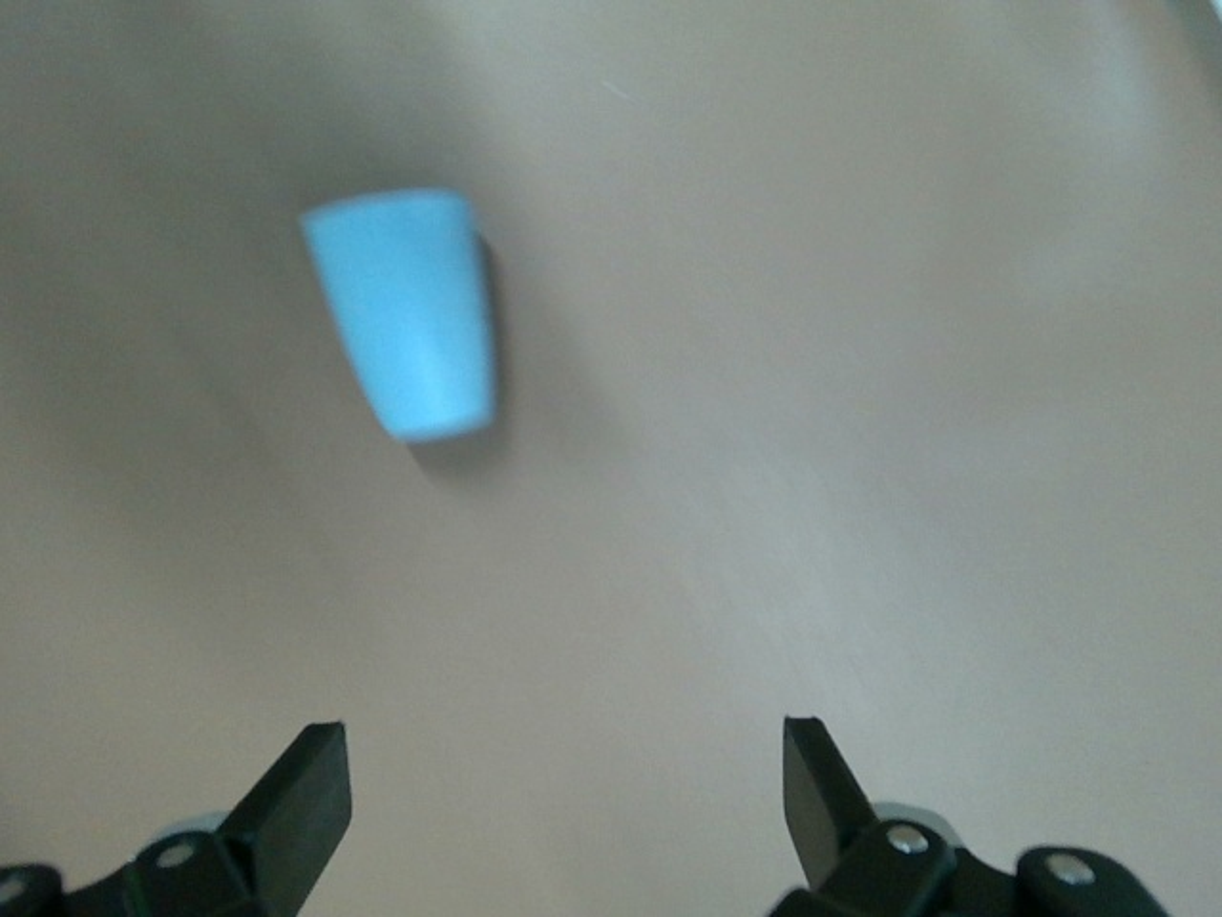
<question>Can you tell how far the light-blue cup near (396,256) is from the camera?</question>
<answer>It's 0.321 m away.</answer>
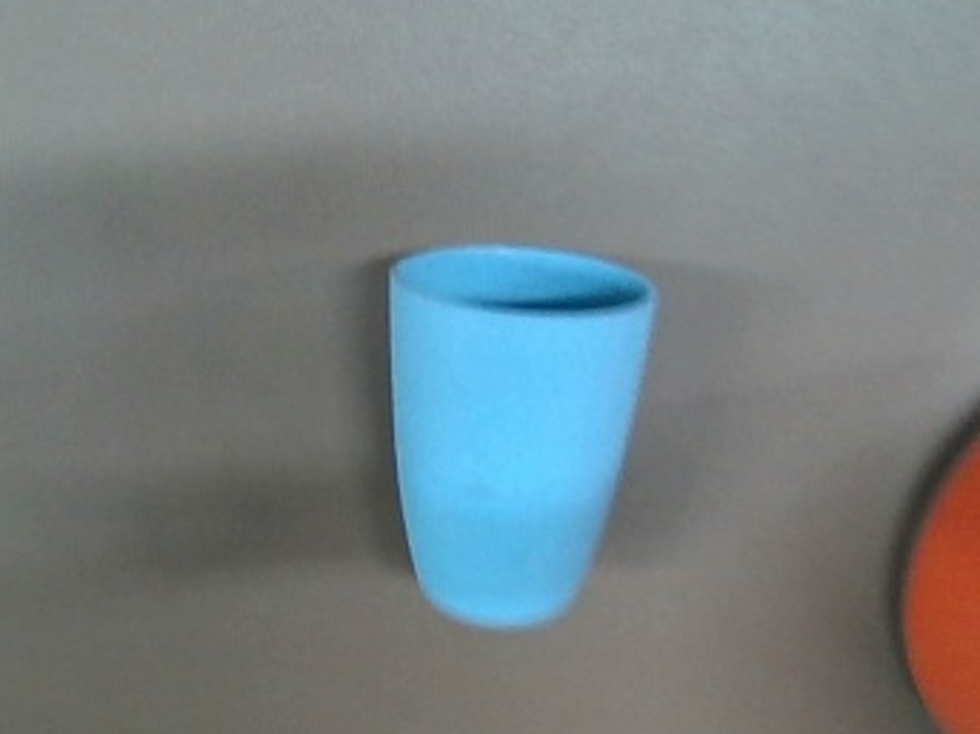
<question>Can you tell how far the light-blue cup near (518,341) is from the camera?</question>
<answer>It's 0.297 m away.</answer>
